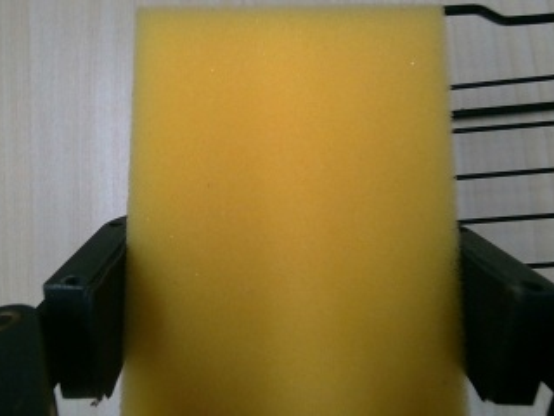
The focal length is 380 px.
Less than 36 millimetres from the camera: is that where the spot at pixel (449, 321) is? (Y/N)

N

From this vantage point, how far off is the spot at pixel (312, 330)?

74 millimetres

distance camera the sponge seen at (293, 215)

74 millimetres

What depth would a depth sensor at the camera report for the spot at pixel (528, 156)?

185 millimetres

Give the depth of the spot at pixel (523, 189) relative to the camera.

182 millimetres

Measure the sponge seen at (293, 215) to the spot at pixel (367, 260), straight line.

17 millimetres

Let me check the distance from the spot at pixel (177, 363) to the spot at pixel (312, 330).

27 millimetres

